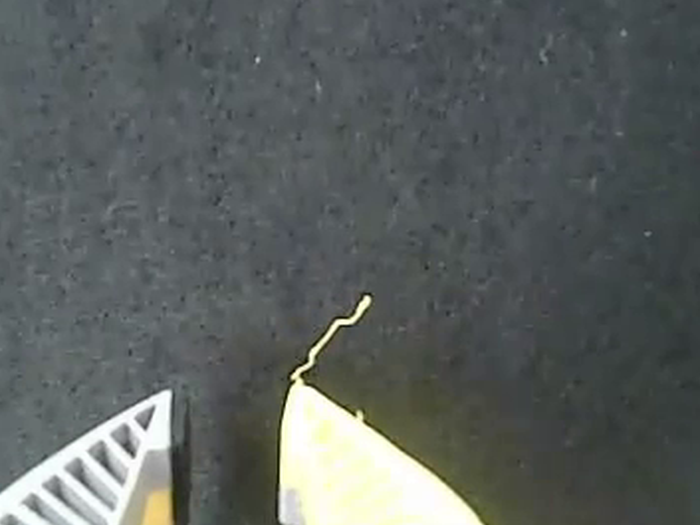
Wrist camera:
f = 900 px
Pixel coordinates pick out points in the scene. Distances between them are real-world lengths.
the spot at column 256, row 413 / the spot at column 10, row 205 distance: 5.1 centimeters.
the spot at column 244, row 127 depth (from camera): 13.7 centimeters.
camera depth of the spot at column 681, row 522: 13.1 centimeters.
